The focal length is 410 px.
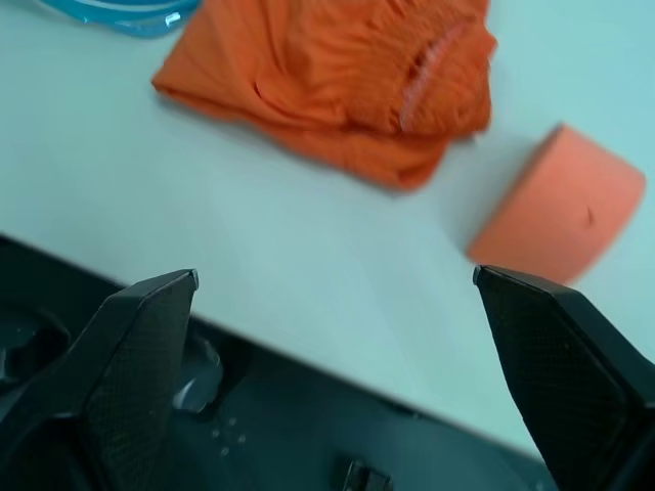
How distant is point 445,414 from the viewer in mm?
197

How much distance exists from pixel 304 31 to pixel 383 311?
0.161 metres

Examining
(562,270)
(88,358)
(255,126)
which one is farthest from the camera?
(255,126)

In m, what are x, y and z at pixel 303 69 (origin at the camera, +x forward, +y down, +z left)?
(0.225, -0.099, 0.010)

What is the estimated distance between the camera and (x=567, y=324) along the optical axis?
6.9cm

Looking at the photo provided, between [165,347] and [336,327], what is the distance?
0.145m

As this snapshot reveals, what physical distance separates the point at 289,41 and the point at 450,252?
150mm

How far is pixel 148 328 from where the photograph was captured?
2.93 inches

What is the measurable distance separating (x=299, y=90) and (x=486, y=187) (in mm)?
125

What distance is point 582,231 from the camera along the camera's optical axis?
0.602 feet

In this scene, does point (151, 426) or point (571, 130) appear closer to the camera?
point (151, 426)

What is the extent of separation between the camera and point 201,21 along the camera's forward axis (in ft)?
0.787

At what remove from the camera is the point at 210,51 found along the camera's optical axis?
9.10 inches

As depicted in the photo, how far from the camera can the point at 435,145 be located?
224 millimetres

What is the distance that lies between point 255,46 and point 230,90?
3.3cm

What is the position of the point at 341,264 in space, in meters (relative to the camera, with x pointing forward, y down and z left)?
(0.231, 0.011, -0.011)

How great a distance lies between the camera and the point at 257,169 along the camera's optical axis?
0.824 ft

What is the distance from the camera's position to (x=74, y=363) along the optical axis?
0.201ft

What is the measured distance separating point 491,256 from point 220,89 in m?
0.175

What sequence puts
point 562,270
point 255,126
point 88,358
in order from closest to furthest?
point 88,358, point 562,270, point 255,126

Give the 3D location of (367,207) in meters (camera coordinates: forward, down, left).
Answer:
(0.243, -0.023, -0.028)

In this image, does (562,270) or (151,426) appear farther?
(562,270)

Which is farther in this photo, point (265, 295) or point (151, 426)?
point (265, 295)
